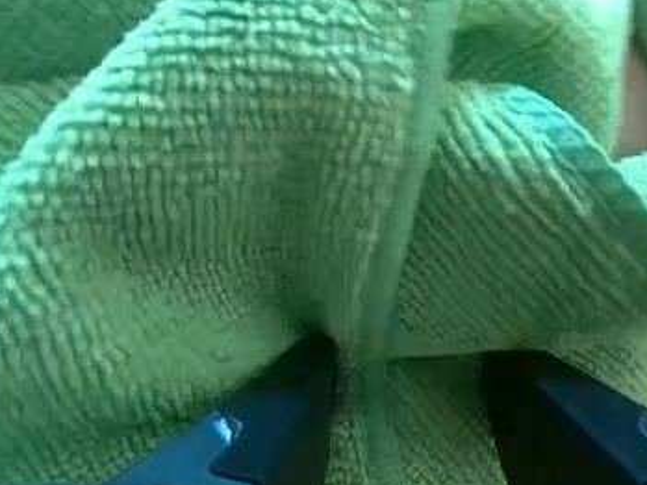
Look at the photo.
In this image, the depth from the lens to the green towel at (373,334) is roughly ninety-two millimetres.
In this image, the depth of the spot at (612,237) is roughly seventy-nine millimetres.
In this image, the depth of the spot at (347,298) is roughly eighty-eight millimetres.
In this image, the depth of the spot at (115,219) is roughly seventy-eight millimetres.
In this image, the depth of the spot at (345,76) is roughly seventy-five millimetres.
